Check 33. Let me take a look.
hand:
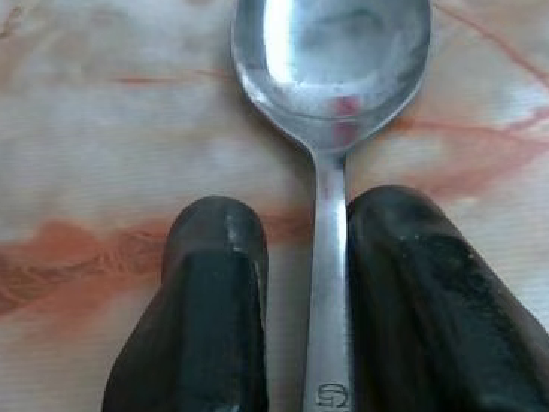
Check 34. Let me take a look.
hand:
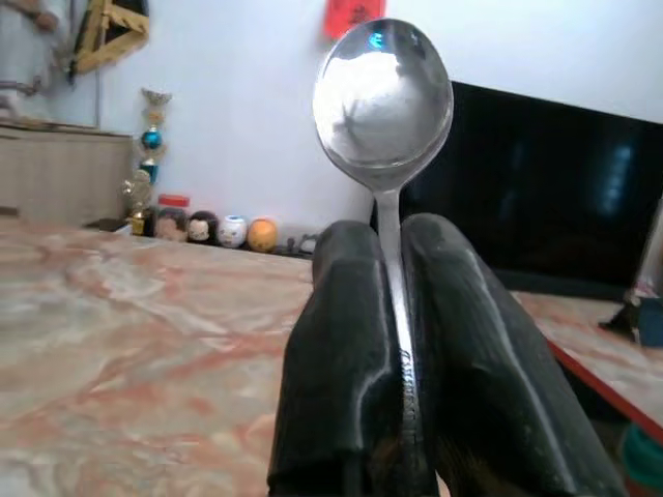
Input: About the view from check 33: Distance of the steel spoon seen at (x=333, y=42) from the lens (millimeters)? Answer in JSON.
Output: {"answer_mm": 137}
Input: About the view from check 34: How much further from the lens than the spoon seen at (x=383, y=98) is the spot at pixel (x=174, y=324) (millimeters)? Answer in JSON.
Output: {"answer_mm": 379}
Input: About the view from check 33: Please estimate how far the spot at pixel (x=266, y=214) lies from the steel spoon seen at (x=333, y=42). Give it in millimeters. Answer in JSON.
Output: {"answer_mm": 48}
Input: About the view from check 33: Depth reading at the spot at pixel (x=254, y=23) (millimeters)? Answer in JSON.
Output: {"answer_mm": 141}
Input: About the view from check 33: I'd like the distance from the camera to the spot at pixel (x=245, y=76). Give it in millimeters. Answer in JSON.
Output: {"answer_mm": 138}
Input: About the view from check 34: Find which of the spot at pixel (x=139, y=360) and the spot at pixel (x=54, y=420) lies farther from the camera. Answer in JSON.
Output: {"answer": "spot at pixel (x=139, y=360)"}
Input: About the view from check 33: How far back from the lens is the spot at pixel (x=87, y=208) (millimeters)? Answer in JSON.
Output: {"answer_mm": 118}
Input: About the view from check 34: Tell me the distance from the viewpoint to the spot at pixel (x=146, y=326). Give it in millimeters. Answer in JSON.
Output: {"answer_mm": 481}
